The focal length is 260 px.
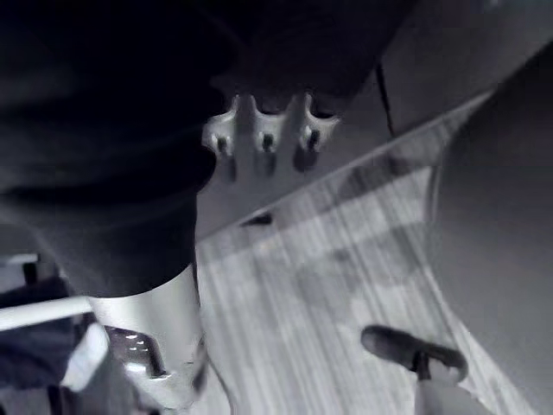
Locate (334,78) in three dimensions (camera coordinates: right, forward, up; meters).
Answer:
(0.017, 0.069, 0.036)

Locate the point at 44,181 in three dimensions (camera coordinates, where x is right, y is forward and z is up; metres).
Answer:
(-0.039, 0.044, 0.006)

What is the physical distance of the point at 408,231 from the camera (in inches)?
21.17

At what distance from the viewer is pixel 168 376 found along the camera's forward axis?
74 millimetres

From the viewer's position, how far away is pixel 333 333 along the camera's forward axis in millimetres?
613

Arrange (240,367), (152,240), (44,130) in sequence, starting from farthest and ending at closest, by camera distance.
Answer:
(240,367) > (152,240) > (44,130)

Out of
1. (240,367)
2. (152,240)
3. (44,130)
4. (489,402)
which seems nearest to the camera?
(44,130)

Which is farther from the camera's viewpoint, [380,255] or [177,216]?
[380,255]

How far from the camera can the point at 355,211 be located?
594 millimetres

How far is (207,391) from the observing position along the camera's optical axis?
818mm

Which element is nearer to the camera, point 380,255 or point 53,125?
point 53,125

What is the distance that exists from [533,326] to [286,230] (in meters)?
0.572

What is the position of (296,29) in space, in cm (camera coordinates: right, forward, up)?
(0.5, 5.2, 3.7)

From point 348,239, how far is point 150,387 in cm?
56.8

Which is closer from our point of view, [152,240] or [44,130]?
[44,130]

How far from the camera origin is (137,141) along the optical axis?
0.048m

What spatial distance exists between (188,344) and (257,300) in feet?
2.237

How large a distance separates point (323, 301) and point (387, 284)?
6.08 inches

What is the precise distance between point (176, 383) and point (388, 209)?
0.561 metres

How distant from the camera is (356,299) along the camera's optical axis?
23.18 inches

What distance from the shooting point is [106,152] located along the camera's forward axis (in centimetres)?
4.5

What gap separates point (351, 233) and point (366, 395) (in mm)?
358

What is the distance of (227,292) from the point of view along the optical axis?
786 mm
